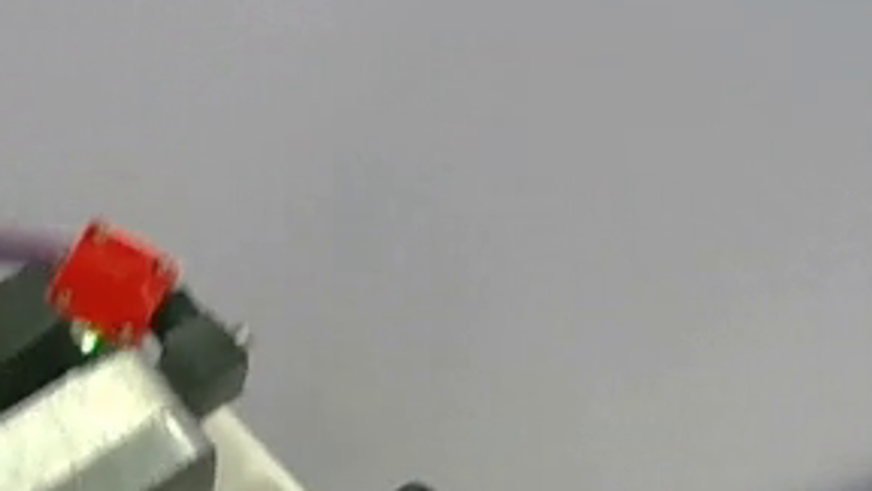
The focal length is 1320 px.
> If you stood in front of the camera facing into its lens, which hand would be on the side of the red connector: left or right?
Right
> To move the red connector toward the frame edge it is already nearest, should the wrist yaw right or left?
Right
